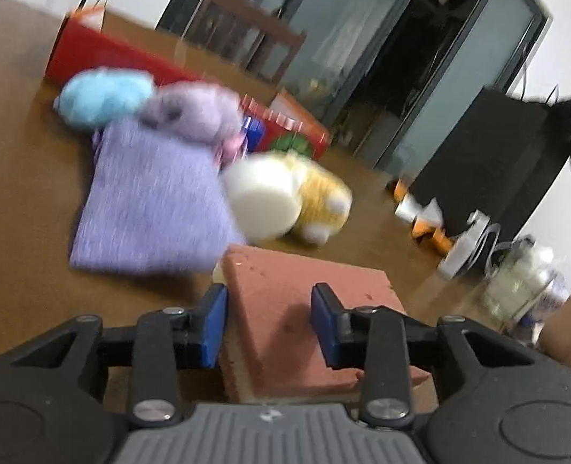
**Question:** At which pixel can you see a red cardboard box, and how far away, in cm?
**Answer:** (98, 54), 32.4 cm

**Question:** Judging from the image, how far is the surface at (302, 75) from the surface at (234, 306)?
**Answer:** From the surface at (302, 75) to the surface at (234, 306) it is 230.6 cm.

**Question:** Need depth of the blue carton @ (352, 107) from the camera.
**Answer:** I'd need a view that shows the blue carton, and this one doesn't.

